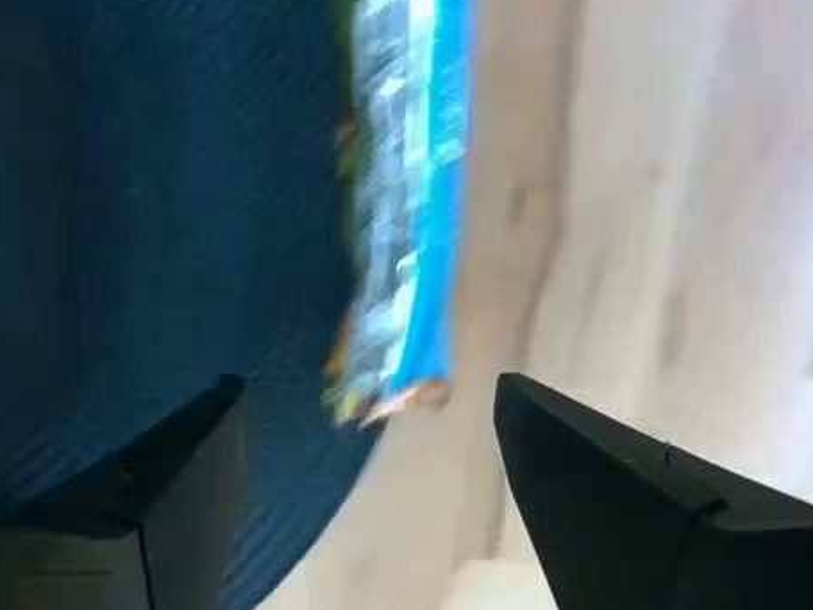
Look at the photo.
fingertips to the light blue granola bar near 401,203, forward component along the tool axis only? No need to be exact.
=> 3 cm
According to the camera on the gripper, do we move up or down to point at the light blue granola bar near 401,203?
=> up
